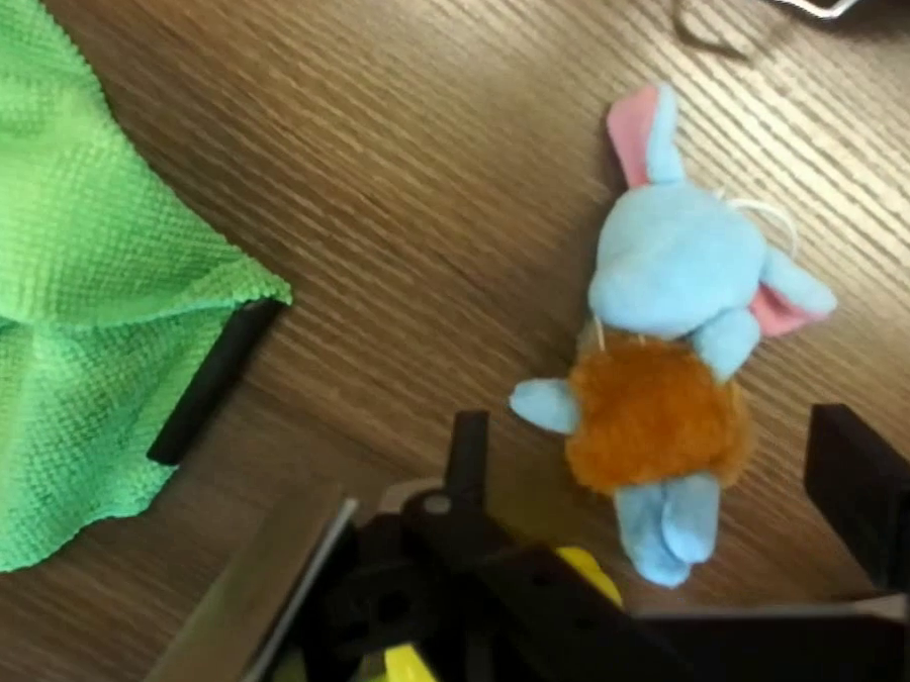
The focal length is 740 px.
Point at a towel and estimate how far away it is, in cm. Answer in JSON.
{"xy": [57, 304], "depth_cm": 14.8}
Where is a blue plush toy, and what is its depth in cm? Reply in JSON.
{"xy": [678, 263], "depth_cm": 15.7}
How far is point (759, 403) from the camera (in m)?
0.198
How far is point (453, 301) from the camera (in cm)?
18.9
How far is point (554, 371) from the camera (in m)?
0.194
